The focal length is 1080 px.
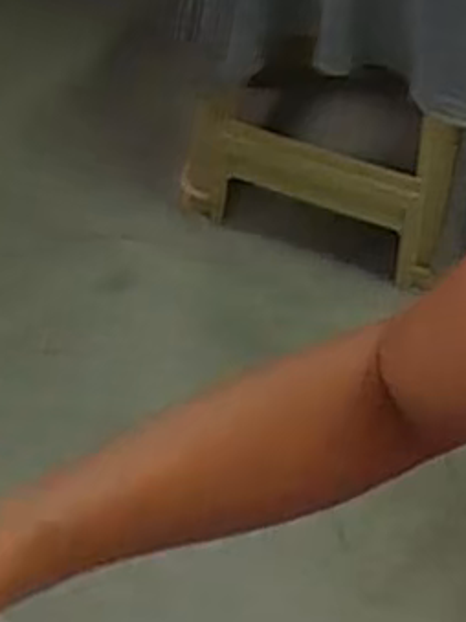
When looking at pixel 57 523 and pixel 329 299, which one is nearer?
pixel 57 523

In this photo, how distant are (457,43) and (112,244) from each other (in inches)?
24.24

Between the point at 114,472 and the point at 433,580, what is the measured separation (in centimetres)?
100.2

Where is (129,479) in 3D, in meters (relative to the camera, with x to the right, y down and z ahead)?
(-0.039, 0.063, 0.402)

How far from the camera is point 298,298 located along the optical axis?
172.3 cm

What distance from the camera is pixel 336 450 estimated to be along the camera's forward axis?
44.0cm

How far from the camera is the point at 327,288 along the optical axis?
1732mm

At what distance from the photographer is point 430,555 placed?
1326mm

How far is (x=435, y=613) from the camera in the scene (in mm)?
1321

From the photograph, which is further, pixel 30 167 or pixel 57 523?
pixel 30 167

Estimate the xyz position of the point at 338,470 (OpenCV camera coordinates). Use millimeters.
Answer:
(44, 66, 444)

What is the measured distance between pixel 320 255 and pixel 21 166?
0.485 meters

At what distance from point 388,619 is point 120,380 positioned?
1.781ft

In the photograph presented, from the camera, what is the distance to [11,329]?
157.5 cm

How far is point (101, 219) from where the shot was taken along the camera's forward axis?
5.610 feet

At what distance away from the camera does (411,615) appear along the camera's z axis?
51.72 inches

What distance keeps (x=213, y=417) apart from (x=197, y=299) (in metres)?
1.225

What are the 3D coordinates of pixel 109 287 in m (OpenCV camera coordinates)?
(-0.186, -0.035, 1.621)

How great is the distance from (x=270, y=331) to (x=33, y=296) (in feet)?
1.212

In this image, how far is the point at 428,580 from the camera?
1.325 metres
